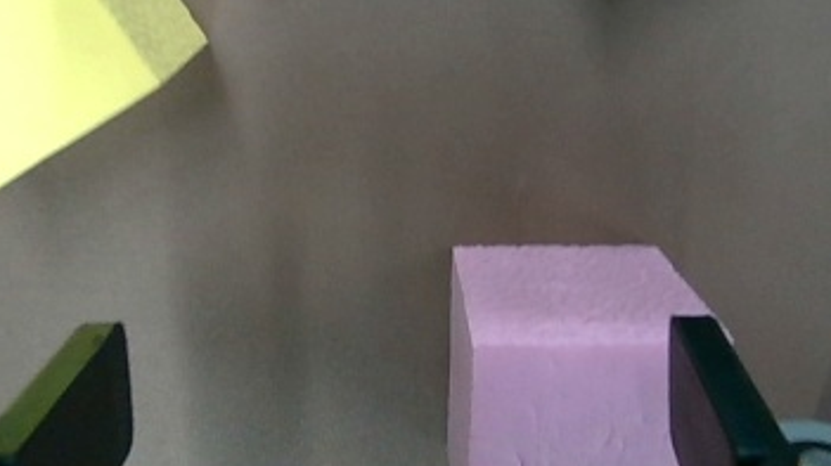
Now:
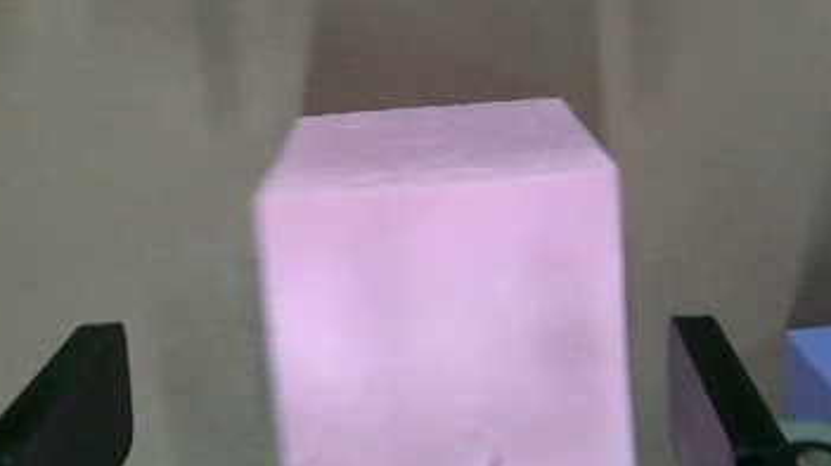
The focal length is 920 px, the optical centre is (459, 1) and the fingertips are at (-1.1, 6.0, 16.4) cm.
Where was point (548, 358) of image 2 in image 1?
out of view
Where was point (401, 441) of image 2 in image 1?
out of view
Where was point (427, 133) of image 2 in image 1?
[568, 279]
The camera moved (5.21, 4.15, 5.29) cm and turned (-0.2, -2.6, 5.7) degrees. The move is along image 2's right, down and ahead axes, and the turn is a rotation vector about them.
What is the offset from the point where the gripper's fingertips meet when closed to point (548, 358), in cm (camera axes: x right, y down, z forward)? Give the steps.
Match in image 1: out of view, so can't triangulate
Estimated depth ~ 15.3 cm
Right of the camera = (x - centre x) * depth / focal length = (548 - 459) * 15.3 / 920 = 1.5 cm
Down from the camera = (y - centre y) * depth / focal length = (358 - 1) * 15.3 / 920 = 5.9 cm
From the fingertips = (right, down, depth) - fingertips = (1.5, 5.9, 15.3) - (-1.1, 6.0, 16.4) = (2.6, -0.1, -1.1) cm
Between the fingers? maybe
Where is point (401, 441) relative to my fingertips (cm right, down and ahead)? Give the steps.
Match in image 1: out of view, so can't triangulate
Estimated depth ~ 15.3 cm
Right of the camera = (x - centre x) * depth / focal length = (401 - 459) * 15.3 / 920 = -1.0 cm
Down from the camera = (y - centre y) * depth / focal length = (441 - 1) * 15.3 / 920 = 7.3 cm
From the fingertips = (right, down, depth) - fingertips = (-1.0, 7.3, 15.3) - (-1.1, 6.0, 16.4) = (0.1, 1.3, -1.1) cm
Between the fingers? maybe
